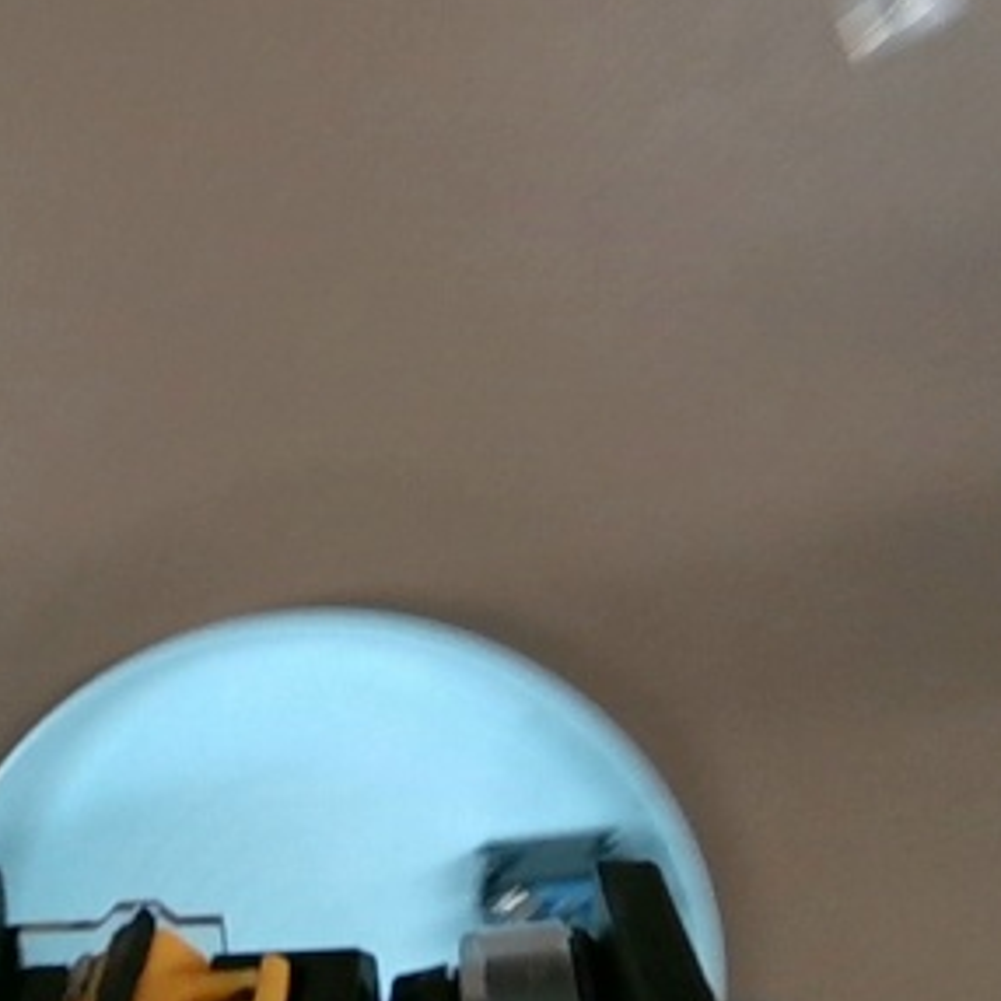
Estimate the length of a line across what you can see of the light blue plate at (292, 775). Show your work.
Physical size ≈ 15.3 cm
Edges: (27, 738), (694, 844)
Apparent size = √((694 − 27)² + (844 − 738)²) = 675 px
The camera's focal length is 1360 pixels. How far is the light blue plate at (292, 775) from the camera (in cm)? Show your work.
Distance from the camera = focal length × physical size / apparent size = 1360 × 15.3 / 675 = 30.8 cm
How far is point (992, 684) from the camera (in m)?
0.325
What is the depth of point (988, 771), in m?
0.327
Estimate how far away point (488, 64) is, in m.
0.314
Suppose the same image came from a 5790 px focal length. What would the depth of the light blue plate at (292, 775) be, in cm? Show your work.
Distance from the camera = focal length × physical size / apparent size = 5790 × 15.3 / 675 = 131.2 cm
